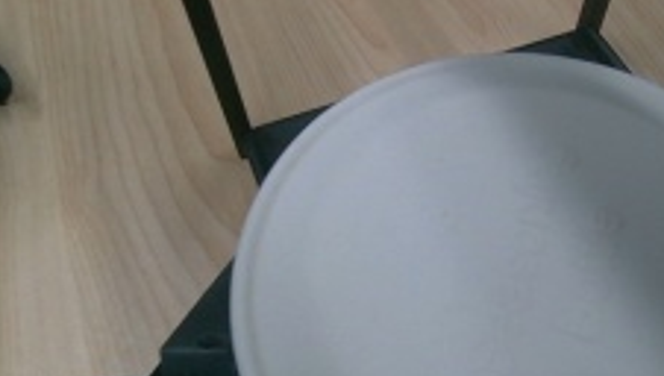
<question>Depth-wise, which is further back, the spot at pixel (121,104) or the spot at pixel (1,327)?</question>
<answer>Farther: the spot at pixel (121,104)</answer>
<question>Distance of the spot at pixel (204,107) from the lens? A rough figure will do.</question>
<answer>Estimated at 358 millimetres.</answer>
<question>Would you say the spot at pixel (309,101) sits under 200 millimetres away from the camera? True or false?</question>
<answer>False</answer>
<question>The spot at pixel (63,124) is how far from the camera? A rough figure will do.</question>
<answer>Approximately 358 millimetres.</answer>
